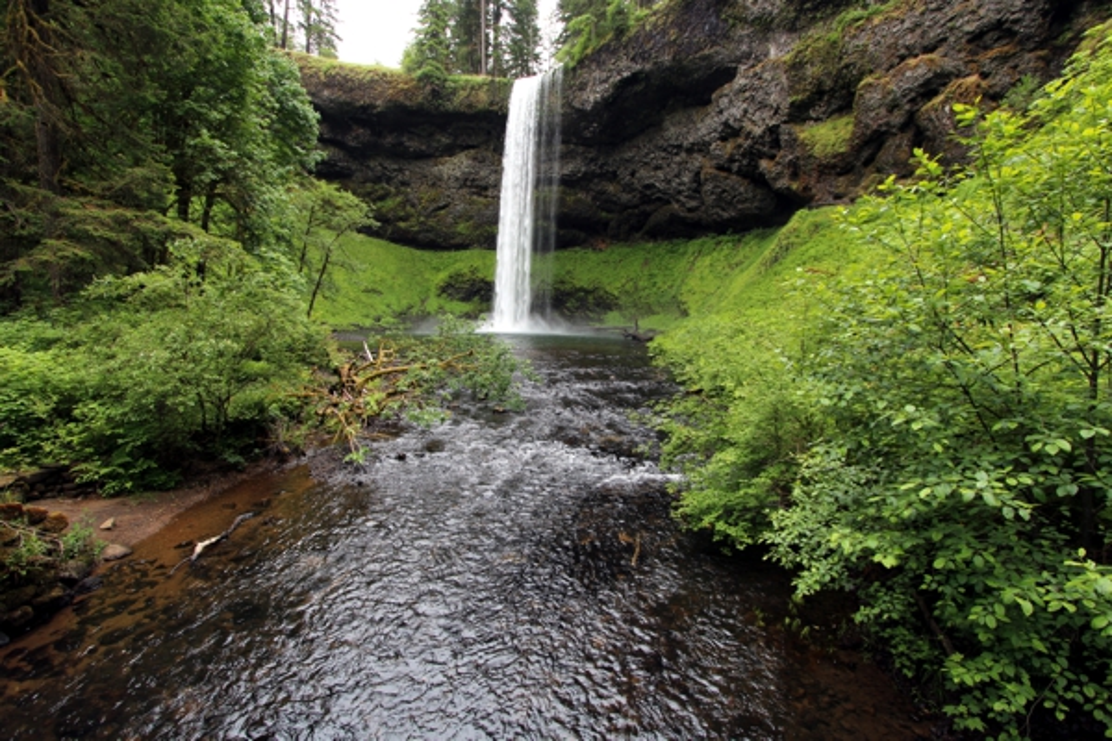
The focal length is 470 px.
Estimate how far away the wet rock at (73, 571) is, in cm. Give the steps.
Edge pixels: (62, 583), (93, 562)
Physical size ≈ 40.0 cm
Size in pixels = sqrt((93 - 62)^2 + (583 - 562)^2) = 37 px
Distance from the camera = focal length * physical size / size in pixels = 470 * 40.0 / 37 = 508.1 cm
